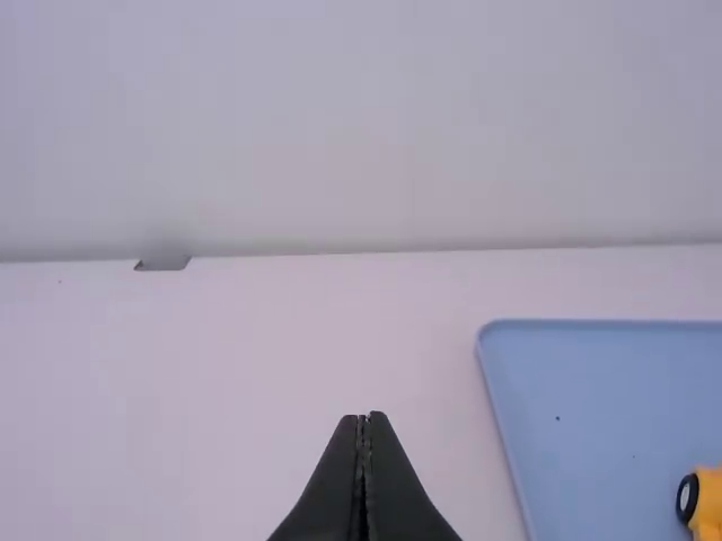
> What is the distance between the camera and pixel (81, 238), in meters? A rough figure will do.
Around 0.58 m
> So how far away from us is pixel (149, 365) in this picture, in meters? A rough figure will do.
Around 0.40 m
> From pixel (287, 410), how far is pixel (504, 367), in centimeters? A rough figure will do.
Around 19 cm
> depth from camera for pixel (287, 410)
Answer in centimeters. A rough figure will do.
Around 35 cm
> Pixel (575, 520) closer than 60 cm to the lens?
Yes
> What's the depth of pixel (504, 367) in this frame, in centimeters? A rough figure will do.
Around 39 cm
